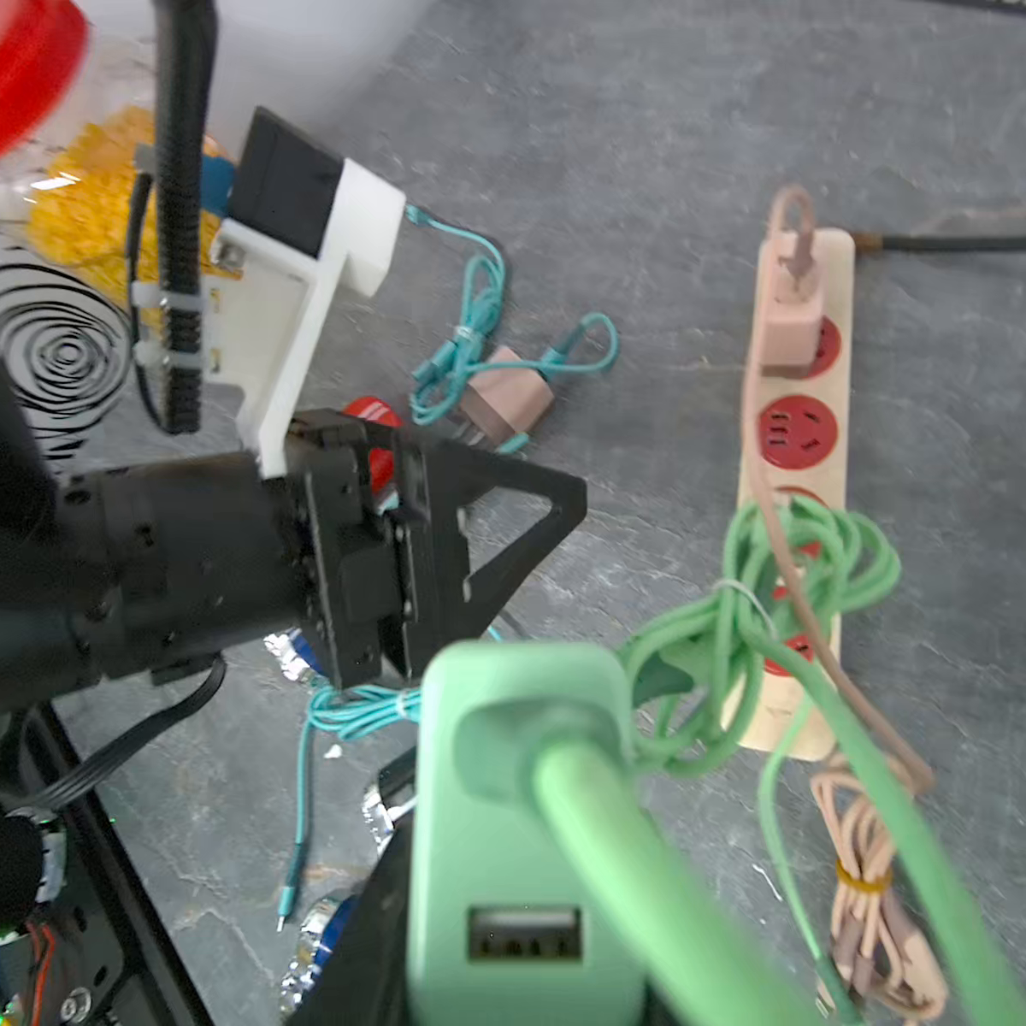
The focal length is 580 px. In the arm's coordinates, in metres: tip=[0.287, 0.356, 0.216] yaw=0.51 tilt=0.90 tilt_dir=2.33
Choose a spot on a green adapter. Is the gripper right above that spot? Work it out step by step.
Green adapter: at (521, 799)
Spot straight below the gripper: (526, 838)
Offset right in the image ≈ 0.009 m
Offset up in the image ≈ 0.006 m
Image right, in the arm's axes = (cos(yaw), sin(yaw)) = (cos(0.51), sin(0.51)) = (0.873, 0.488)
Image up, in the arm's axes = (-sin(yaw), cos(yaw)) = (-0.488, 0.873)
Move = offset right × image right + offset up × image up = 0.009 × (0.873, 0.488) + 0.006 × (-0.488, 0.873) = (0.005, 0.010) m
Target = tip + move = (0.287, 0.356) + (0.005, 0.010) = (0.292, 0.366) m
Distance to move = √(0.005² + 0.010²) = 0.011 m
Lined up (within 0.02 m)? 0.011 < 0.02, so yes
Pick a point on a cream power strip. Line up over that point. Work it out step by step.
Cream power strip: at (776, 734)
Spot straight below the gripper: (526, 838)
Offset right in the image ≈ 0.057 m
Offset up in the image ≈ 0.024 m
Image right, in the arm's axes = (cos(yaw), sin(yaw)) = (cos(0.51), sin(0.51)) = (0.873, 0.488)
Image up, in the arm's axes = (-sin(yaw), cos(yaw)) = (-0.488, 0.873)
Move = offset right × image right + offset up × image up = 0.057 × (0.873, 0.488) + 0.024 × (-0.488, 0.873) = (0.038, 0.049) m
Target = tip + move = (0.287, 0.356) + (0.038, 0.049) = (0.325, 0.405) m
Distance to move = √(0.038² + 0.049²) = 0.062 m
Lined up already (within 0.02 m)? 0.062 ≥ 0.02, so no
